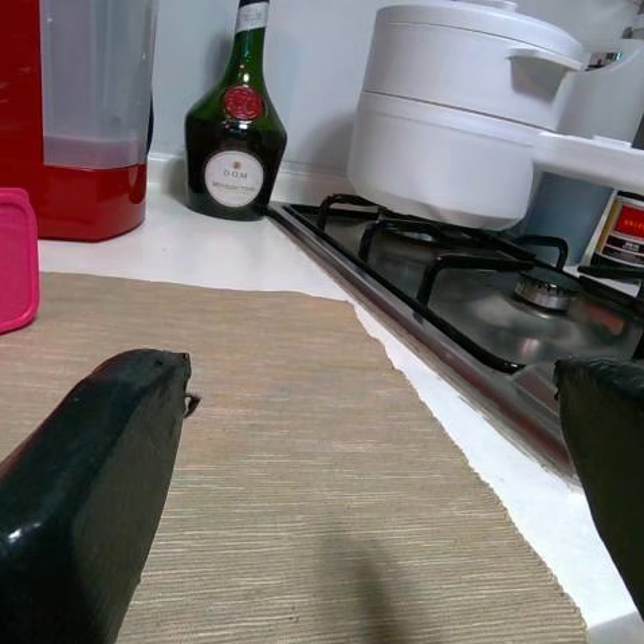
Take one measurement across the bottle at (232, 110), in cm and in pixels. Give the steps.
Actual size: about 8.2 cm
Edges: (189, 110), (274, 110)
Size in pixels = 274 - 189 = 85 px
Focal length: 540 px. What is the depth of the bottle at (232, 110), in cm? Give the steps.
Depth = focal length * actual size / size in pixels = 540 * 8.2 / 85 = 52.1 cm
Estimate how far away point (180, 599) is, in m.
0.139
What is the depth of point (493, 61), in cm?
43.4
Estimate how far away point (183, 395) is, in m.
0.097
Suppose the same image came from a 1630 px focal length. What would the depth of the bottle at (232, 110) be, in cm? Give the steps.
Depth = focal length * actual size / size in pixels = 1630 * 8.2 / 85 = 157.2 cm
